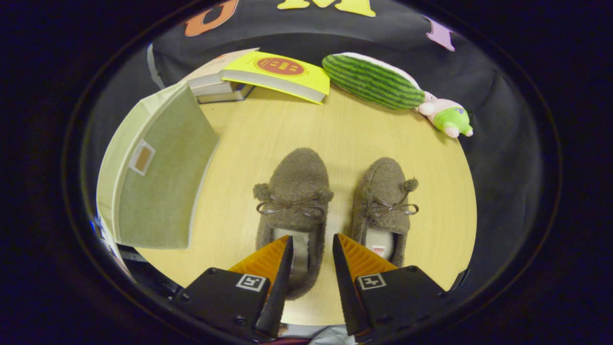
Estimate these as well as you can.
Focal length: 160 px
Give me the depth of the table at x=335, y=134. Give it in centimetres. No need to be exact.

31 cm

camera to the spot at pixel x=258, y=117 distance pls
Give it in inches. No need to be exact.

13 in

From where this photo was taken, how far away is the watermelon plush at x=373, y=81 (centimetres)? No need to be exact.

29 cm

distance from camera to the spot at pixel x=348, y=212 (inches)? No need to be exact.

9 in

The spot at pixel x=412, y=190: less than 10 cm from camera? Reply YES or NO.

NO

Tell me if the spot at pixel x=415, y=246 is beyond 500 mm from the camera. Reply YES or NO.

NO

